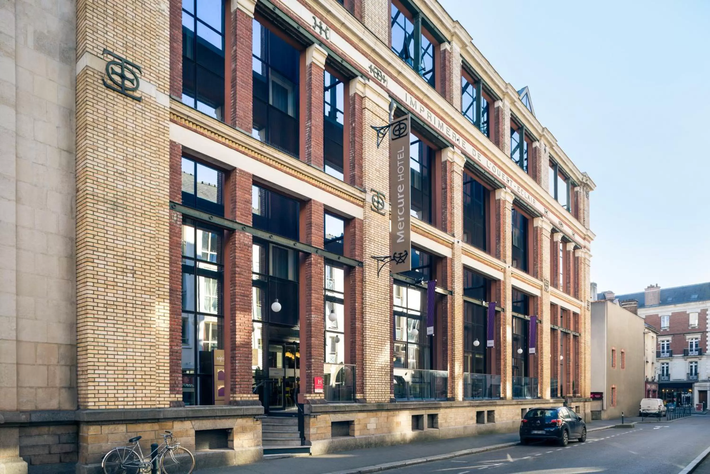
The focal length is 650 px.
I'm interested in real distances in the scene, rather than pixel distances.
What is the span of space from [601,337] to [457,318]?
28.2 m

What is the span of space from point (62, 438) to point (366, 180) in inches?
501

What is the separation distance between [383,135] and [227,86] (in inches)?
273

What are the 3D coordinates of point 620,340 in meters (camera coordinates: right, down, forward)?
(22.12, 8.60, 54.16)

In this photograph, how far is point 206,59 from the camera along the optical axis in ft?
60.7

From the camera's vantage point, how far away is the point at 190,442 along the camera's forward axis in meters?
14.3

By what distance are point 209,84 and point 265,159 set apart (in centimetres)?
299

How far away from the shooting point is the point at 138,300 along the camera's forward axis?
1374 centimetres

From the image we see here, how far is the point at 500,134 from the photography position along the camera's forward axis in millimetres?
33219

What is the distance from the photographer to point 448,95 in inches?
1113

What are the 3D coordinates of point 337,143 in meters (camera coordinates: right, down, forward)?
(-0.67, -3.54, 24.64)

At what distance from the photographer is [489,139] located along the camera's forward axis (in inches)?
1265

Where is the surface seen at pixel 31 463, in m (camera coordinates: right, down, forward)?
(-5.92, 4.14, 11.89)

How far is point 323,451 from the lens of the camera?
1834 cm

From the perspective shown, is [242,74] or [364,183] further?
[364,183]

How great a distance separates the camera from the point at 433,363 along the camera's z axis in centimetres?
2773

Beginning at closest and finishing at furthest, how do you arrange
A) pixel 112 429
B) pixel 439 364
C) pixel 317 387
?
pixel 112 429 < pixel 317 387 < pixel 439 364

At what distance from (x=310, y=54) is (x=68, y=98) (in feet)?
27.9

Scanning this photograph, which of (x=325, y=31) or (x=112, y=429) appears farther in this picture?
(x=325, y=31)

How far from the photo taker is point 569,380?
140 ft

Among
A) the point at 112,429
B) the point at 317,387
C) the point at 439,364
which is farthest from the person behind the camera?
the point at 439,364

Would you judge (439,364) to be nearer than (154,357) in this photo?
No

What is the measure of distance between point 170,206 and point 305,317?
5.87 metres
